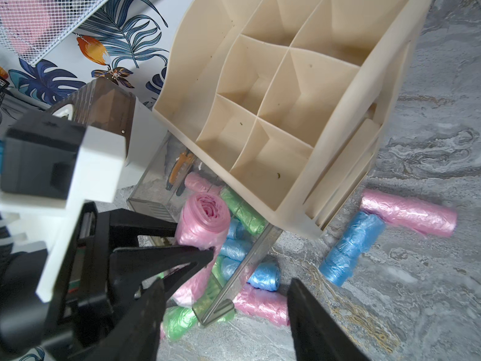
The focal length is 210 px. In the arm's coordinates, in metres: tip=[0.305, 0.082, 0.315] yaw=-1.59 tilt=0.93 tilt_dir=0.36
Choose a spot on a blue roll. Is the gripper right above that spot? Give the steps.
Blue roll: pixel (264, 279)
Going straight down, the gripper lands at: (309, 271)
Error right in the picture: about -0.071 m
Error up in the picture: about -0.012 m
Picture right, in the arm's axes = (cos(yaw), sin(yaw)) = (cos(-1.59), sin(-1.59)) = (-0.019, -1.000)
Picture up, in the arm's axes = (-sin(yaw), cos(yaw)) = (1.000, -0.019)
Move = error right * picture right + error up * picture up = -0.071 * (-0.019, -1.000) + (-0.012) * (1.000, -0.019) = (-0.011, 0.071) m
Target = tip + move = (0.305, 0.082) + (-0.011, 0.071) = (0.294, 0.153) m
Length of the move = sqrt((-0.011)^2 + 0.071^2) = 0.072 m
Lined up (within 0.02 m)? 0.072 >= 0.02, so no
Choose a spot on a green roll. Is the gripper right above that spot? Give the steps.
Green roll: pixel (254, 222)
Going straight down, the gripper lands at: (309, 271)
Error right in the picture: about -0.086 m
Error up in the picture: about 0.079 m
Picture right, in the arm's axes = (cos(yaw), sin(yaw)) = (cos(-1.59), sin(-1.59)) = (-0.019, -1.000)
Picture up, in the arm's axes = (-sin(yaw), cos(yaw)) = (1.000, -0.019)
Move = error right * picture right + error up * picture up = -0.086 * (-0.019, -1.000) + 0.079 * (1.000, -0.019) = (0.081, 0.084) m
Target = tip + move = (0.305, 0.082) + (0.081, 0.084) = (0.386, 0.166) m
Length of the move = sqrt(0.081^2 + 0.084^2) = 0.117 m
Lined up (within 0.02 m)? 0.117 >= 0.02, so no
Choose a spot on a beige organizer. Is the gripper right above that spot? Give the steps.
Beige organizer: pixel (286, 69)
Going straight down, the gripper lands at: (309, 271)
Error right in the picture: about 0.034 m, after correcting for the viewing angle (in raw pixels, the point is left of the landing spot)
Error up in the picture: about 0.141 m
Picture right, in the arm's axes = (cos(yaw), sin(yaw)) = (cos(-1.59), sin(-1.59)) = (-0.019, -1.000)
Picture up, in the arm's axes = (-sin(yaw), cos(yaw)) = (1.000, -0.019)
Move = error right * picture right + error up * picture up = 0.034 * (-0.019, -1.000) + 0.141 * (1.000, -0.019) = (0.140, -0.037) m
Target = tip + move = (0.305, 0.082) + (0.140, -0.037) = (0.445, 0.045) m
Length of the move = sqrt(0.140^2 + (-0.037)^2) = 0.145 m
Lined up (within 0.02 m)? 0.145 >= 0.02, so no
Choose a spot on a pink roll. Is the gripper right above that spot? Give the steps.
Pink roll: pixel (429, 218)
Going straight down, the gripper lands at: (309, 271)
Error right in the picture: about 0.165 m
Error up in the picture: about 0.065 m
Picture right, in the arm's axes = (cos(yaw), sin(yaw)) = (cos(-1.59), sin(-1.59)) = (-0.019, -1.000)
Picture up, in the arm's axes = (-sin(yaw), cos(yaw)) = (1.000, -0.019)
Move = error right * picture right + error up * picture up = 0.165 * (-0.019, -1.000) + 0.065 * (1.000, -0.019) = (0.062, -0.166) m
Target = tip + move = (0.305, 0.082) + (0.062, -0.166) = (0.367, -0.084) m
Length of the move = sqrt(0.062^2 + (-0.166)^2) = 0.177 m
Lined up (within 0.02 m)? 0.177 >= 0.02, so no
